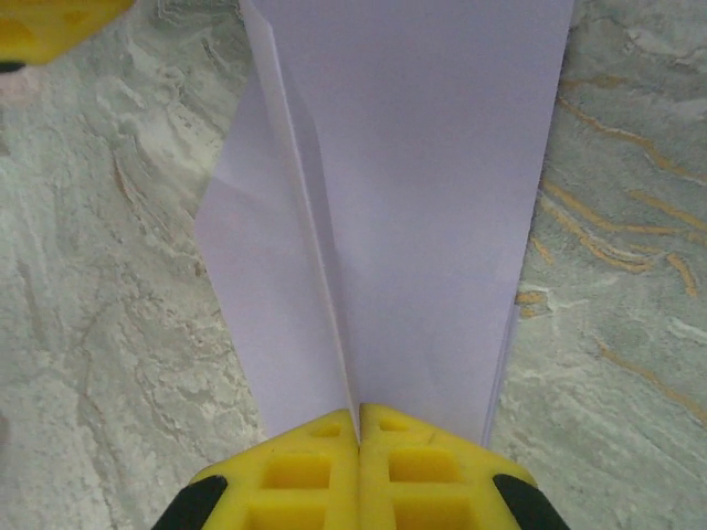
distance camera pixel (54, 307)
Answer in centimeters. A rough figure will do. 16 centimeters
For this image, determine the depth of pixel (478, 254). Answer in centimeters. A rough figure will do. 10 centimeters
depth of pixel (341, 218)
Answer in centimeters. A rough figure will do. 11 centimeters
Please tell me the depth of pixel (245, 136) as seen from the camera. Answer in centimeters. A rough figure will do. 14 centimeters
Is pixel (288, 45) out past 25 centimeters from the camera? nope
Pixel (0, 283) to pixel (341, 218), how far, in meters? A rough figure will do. 0.15 meters
